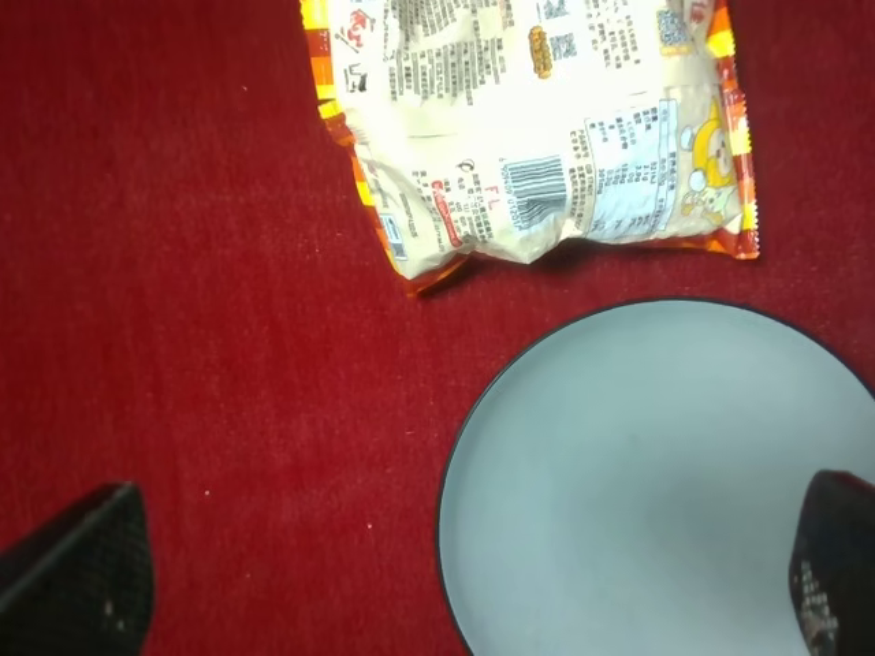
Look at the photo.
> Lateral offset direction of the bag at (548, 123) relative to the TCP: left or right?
right
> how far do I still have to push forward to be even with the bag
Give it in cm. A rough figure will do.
25
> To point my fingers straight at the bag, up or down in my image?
up
